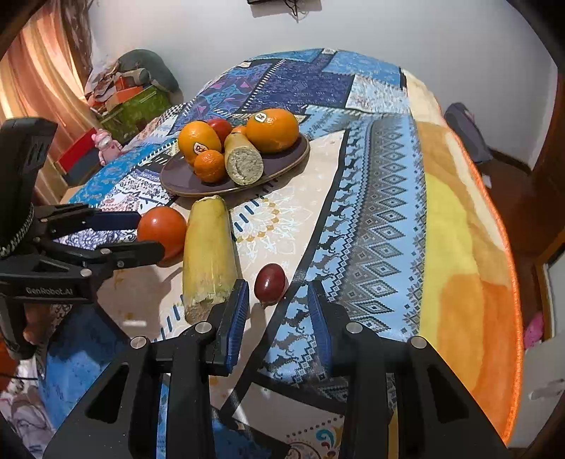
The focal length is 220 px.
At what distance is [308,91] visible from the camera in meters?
0.378

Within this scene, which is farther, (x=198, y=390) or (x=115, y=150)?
(x=115, y=150)

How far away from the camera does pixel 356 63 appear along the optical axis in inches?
15.75

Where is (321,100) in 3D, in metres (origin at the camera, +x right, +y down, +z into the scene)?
(0.087, -0.255, 0.354)

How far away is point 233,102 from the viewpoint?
0.416 metres

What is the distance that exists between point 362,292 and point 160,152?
0.404 meters

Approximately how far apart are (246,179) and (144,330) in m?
0.154

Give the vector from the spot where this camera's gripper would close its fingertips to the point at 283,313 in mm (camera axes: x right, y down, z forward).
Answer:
(3, 13, 2)

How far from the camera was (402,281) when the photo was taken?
121mm

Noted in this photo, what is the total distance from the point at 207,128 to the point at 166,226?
0.453 feet

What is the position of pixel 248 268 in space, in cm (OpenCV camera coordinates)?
(-2.0, 2.5, 16.0)

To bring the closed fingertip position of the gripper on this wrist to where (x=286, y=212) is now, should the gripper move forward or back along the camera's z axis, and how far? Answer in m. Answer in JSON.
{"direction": "forward", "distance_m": 0.061}

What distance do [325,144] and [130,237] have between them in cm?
24.7

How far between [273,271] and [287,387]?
73 mm

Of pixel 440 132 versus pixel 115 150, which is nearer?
pixel 440 132

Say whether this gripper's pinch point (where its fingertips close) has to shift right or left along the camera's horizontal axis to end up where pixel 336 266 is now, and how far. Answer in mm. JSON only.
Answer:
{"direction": "right", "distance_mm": 41}

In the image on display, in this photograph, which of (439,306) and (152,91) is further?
(152,91)

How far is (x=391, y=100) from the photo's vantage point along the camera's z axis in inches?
12.92

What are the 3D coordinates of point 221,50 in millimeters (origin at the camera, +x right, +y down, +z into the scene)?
(-361, -1217, 1033)

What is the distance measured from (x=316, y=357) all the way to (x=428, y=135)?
24.0 centimetres

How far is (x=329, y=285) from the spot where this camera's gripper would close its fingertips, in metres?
0.036

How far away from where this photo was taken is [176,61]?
3.628 ft

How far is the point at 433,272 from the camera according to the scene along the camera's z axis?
0.389 ft

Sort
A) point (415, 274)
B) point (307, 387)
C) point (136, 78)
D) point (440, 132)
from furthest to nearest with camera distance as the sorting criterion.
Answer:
point (136, 78)
point (440, 132)
point (415, 274)
point (307, 387)

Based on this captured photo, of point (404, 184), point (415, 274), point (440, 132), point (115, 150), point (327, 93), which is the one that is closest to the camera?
point (415, 274)

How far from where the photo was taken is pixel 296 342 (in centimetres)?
11.7

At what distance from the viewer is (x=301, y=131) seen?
29.2 centimetres
